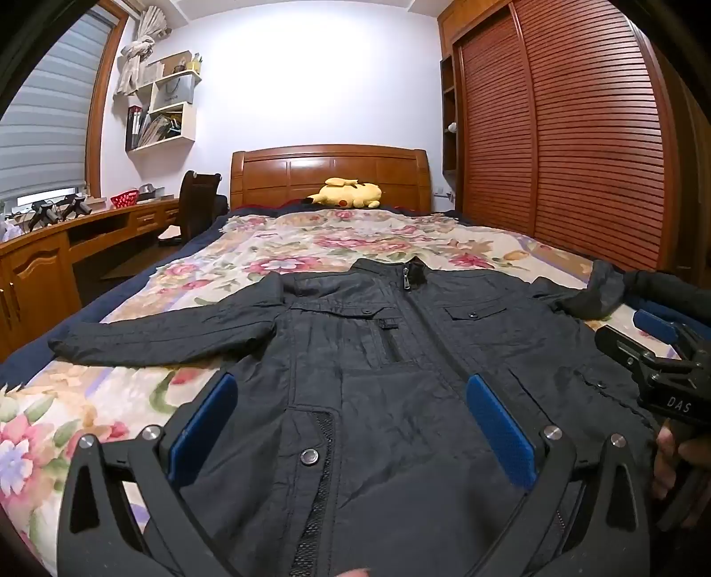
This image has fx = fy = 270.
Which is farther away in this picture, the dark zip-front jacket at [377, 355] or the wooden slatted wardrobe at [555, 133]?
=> wooden slatted wardrobe
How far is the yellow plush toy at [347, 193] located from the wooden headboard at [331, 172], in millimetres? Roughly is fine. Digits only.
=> 281
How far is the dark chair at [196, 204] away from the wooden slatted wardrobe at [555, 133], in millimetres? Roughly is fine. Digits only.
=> 1673
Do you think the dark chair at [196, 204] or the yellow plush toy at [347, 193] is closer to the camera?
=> dark chair
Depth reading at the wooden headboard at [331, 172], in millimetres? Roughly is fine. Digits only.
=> 1750
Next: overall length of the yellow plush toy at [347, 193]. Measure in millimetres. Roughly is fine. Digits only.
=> 389
